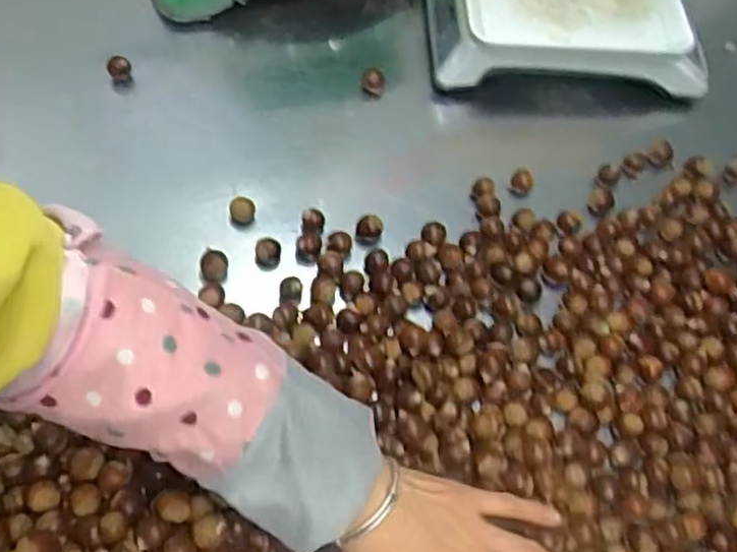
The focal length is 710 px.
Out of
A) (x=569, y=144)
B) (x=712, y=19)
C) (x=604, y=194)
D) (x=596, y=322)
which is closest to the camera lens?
(x=596, y=322)

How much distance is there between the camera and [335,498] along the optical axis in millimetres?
396

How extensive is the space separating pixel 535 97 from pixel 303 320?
370mm

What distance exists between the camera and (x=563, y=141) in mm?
794

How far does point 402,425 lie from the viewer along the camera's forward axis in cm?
52.6

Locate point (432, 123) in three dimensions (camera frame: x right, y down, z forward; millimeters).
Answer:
(66, -161, 752)

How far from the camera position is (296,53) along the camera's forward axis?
2.648ft

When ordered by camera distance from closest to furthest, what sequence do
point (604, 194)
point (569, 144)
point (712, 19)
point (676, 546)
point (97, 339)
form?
point (97, 339) < point (676, 546) < point (604, 194) < point (569, 144) < point (712, 19)

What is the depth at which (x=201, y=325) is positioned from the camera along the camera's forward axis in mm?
373

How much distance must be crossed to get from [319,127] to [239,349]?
38.0 cm

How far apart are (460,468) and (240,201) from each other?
0.29m

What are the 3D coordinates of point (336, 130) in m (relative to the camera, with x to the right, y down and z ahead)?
(-0.032, -0.146, 0.711)

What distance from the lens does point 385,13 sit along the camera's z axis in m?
0.80

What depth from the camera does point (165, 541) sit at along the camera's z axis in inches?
17.99

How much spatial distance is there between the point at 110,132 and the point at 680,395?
57.0cm

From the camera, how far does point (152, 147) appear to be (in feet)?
2.24

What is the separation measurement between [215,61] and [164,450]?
53.4 cm

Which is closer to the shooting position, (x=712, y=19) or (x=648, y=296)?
(x=648, y=296)

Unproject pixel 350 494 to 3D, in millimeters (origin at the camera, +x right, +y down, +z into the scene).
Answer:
(-10, 123, 397)

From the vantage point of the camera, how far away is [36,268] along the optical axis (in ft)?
1.00

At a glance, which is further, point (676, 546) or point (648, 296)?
point (648, 296)

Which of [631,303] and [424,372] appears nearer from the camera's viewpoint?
[424,372]

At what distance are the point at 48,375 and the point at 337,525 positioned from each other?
177 millimetres
